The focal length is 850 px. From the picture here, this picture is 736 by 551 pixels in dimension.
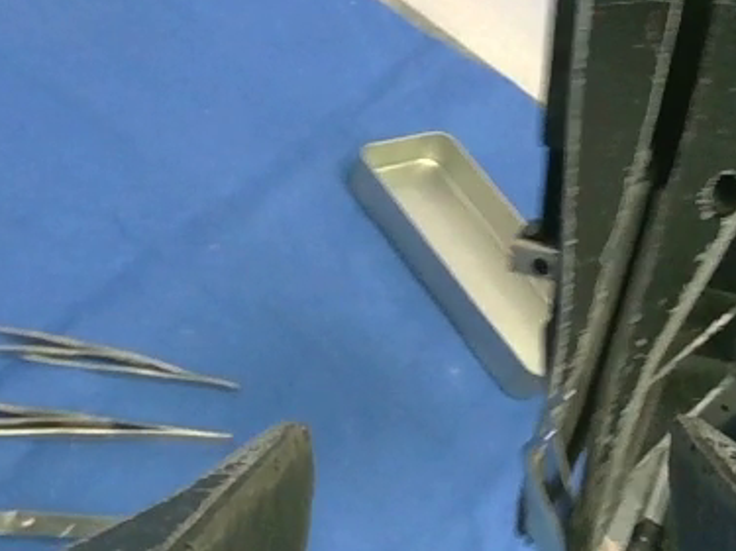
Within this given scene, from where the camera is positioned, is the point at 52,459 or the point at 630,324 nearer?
the point at 630,324

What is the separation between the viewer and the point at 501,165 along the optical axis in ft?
2.19

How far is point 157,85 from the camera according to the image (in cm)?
58.5

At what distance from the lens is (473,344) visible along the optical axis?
0.54m

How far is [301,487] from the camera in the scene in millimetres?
137

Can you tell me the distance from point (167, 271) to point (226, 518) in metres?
0.40

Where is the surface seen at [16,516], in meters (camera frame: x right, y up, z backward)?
(-0.149, -0.105, -0.384)

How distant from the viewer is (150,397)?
44.1 centimetres

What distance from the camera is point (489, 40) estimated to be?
31.17 inches

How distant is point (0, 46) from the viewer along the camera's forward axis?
1.831 feet

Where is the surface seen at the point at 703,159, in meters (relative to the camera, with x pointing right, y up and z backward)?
(0.071, 0.025, -0.172)

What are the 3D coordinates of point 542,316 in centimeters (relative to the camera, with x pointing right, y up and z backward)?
(12.2, -2.9, -58.0)

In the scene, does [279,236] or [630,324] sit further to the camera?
[279,236]

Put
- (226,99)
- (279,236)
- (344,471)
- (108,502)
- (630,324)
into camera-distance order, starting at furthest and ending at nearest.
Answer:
(226,99) > (279,236) > (344,471) > (108,502) > (630,324)

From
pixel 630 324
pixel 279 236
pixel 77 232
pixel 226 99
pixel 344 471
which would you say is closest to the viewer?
pixel 630 324

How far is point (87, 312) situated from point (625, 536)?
33.0 cm

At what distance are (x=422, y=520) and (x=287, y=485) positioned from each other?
33.6 cm

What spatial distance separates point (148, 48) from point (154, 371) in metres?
0.26

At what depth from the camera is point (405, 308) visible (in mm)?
538

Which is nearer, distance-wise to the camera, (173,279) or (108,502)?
(108,502)

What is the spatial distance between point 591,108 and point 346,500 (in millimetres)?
305

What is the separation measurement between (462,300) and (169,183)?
19.1 centimetres

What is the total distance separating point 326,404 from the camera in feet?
1.55
